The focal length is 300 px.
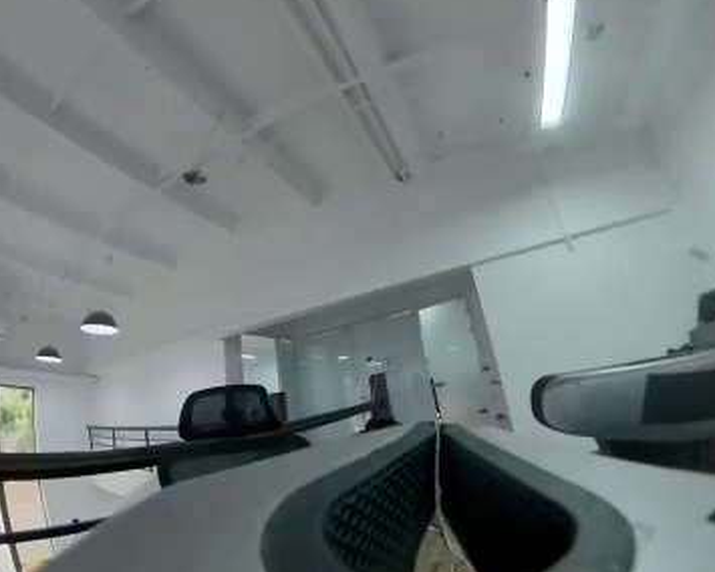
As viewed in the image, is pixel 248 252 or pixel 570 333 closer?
pixel 570 333

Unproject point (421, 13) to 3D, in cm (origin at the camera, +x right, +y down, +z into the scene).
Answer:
(37.3, -204.2, 174.2)

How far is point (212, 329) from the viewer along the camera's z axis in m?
4.398

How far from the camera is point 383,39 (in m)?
1.968

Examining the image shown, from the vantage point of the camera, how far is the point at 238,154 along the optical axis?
9.806 feet

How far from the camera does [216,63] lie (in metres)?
2.157

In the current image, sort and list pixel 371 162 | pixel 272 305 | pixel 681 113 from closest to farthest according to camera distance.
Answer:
pixel 681 113 → pixel 371 162 → pixel 272 305

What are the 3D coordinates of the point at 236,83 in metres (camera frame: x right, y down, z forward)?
(-1.141, -1.747, 2.373)

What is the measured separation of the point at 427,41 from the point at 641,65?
205.4 cm

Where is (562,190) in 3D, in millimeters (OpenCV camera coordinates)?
(2132, -1027, 2614)

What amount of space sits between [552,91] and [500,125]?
3.644 feet

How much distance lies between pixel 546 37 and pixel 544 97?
53.9 centimetres

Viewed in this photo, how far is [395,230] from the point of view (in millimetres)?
3388

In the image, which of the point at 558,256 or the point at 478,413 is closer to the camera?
the point at 558,256

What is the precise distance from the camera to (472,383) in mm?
4523

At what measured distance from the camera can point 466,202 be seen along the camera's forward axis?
3.077 m

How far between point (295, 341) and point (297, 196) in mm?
3081

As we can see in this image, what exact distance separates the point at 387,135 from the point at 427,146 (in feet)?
1.911

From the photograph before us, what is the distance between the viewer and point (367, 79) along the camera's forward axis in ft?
6.700

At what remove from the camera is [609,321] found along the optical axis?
223.3 cm

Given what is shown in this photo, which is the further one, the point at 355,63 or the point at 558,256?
the point at 558,256

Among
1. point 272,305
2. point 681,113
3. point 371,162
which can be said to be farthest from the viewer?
point 272,305

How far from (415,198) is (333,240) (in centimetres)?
112.6
